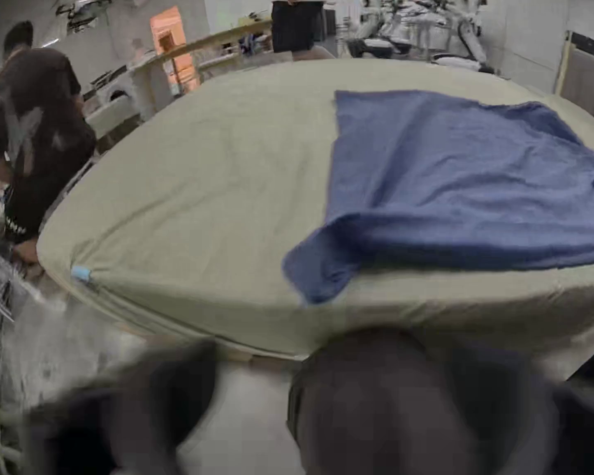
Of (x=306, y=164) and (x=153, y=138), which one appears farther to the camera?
(x=153, y=138)

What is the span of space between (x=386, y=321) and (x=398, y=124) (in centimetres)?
28.7

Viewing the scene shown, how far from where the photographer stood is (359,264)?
166 millimetres

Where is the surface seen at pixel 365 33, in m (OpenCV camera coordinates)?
(0.911, -3.183, 2.585)

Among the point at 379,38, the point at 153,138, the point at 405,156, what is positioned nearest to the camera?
the point at 405,156

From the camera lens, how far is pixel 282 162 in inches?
11.30

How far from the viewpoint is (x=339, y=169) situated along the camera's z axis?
9.98 inches

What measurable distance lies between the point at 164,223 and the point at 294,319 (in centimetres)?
19.2

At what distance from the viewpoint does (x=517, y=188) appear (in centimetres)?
18.6

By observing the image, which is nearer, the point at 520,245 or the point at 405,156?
the point at 520,245

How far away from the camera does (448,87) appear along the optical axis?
466 mm

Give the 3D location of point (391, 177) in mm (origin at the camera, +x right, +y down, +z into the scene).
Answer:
(100, -65, 230)

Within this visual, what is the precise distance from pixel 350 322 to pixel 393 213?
0.089 m

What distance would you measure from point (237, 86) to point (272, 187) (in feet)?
2.218

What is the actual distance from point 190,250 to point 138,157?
1.268ft

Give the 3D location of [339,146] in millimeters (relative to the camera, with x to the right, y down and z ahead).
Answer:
(54, -120, 286)

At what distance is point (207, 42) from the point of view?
1.377m

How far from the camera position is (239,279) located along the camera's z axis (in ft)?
0.613

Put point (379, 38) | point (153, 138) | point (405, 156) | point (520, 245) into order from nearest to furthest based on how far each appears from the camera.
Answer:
point (520, 245)
point (405, 156)
point (153, 138)
point (379, 38)

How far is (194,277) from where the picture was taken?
0.196 m

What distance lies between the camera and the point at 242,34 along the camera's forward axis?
4.411ft

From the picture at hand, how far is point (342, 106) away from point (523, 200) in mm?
341
